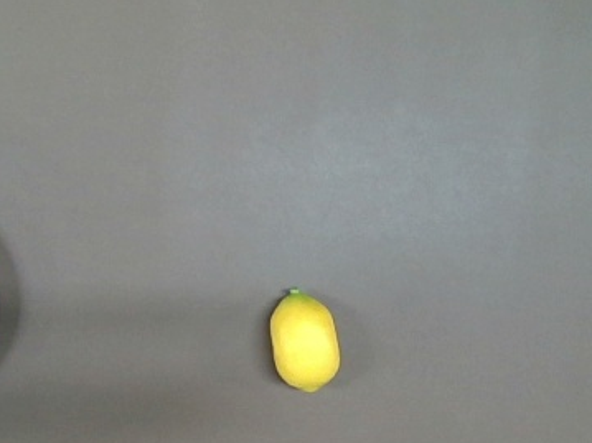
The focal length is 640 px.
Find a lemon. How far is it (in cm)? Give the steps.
Position in the image: (305, 346)
Edges: (298, 289), (311, 391)
Size in pixels = √((311 − 298)² + (391 − 289)²) = 103 px
Real size ≈ 9.1 cm
Distance from the camera = focal length × real size ÷ size in pixels = 640 × 9.1 ÷ 103 = 56.5 cm
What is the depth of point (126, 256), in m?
0.60
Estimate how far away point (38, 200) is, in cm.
59.3
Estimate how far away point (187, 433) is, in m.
0.62
